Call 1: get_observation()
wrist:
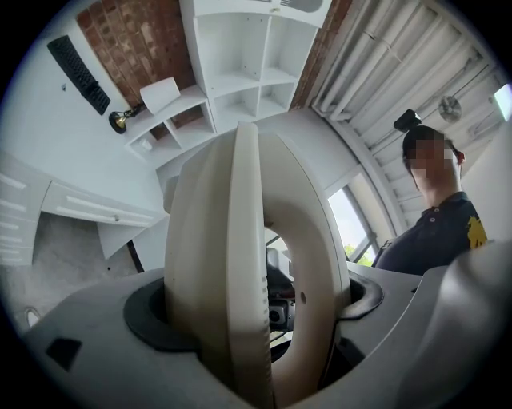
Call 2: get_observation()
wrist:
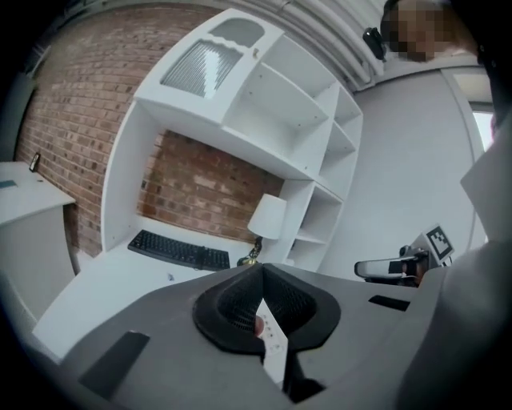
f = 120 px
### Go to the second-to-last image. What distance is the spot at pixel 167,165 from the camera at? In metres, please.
1.06 m

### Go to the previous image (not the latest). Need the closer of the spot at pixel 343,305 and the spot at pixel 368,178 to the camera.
the spot at pixel 343,305

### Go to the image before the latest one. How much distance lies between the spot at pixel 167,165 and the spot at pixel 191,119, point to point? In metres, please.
0.57 m

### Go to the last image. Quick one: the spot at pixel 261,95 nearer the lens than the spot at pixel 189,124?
nope

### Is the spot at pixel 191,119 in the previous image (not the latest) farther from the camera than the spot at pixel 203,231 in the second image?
yep

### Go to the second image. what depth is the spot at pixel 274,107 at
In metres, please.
0.54 m

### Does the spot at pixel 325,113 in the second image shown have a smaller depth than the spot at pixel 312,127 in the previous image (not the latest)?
yep

